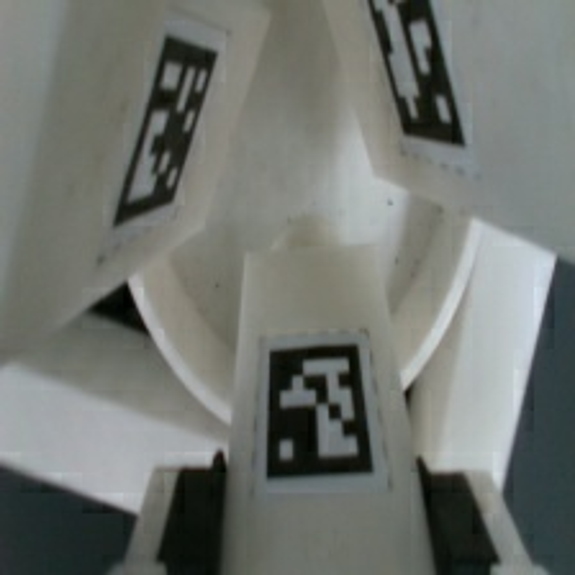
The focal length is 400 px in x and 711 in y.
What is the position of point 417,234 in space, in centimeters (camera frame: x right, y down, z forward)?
(4.0, -0.9, 13.0)

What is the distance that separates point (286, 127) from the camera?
130 millimetres

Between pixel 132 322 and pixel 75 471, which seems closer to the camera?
pixel 75 471

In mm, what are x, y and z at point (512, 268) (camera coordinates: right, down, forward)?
(60, -2, 111)

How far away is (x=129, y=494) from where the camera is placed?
128 mm

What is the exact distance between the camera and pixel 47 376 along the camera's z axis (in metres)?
0.123

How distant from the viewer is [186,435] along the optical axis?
0.406 feet

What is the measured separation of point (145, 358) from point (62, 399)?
0.025 metres

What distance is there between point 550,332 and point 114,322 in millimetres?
154

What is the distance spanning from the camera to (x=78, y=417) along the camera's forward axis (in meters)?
0.124

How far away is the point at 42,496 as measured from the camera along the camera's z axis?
0.163 meters

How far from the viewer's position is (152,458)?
126 millimetres

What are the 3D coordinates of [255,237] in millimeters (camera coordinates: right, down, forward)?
(-12, -9, 135)

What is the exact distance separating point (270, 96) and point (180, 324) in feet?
0.160

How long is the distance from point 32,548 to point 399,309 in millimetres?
158

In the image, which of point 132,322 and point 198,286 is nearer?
point 198,286

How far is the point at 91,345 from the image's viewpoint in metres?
0.135

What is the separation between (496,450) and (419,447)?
2.4 centimetres

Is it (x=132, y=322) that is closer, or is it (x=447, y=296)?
(x=447, y=296)

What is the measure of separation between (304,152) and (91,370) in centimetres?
7.8

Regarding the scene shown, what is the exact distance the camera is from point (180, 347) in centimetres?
11.3
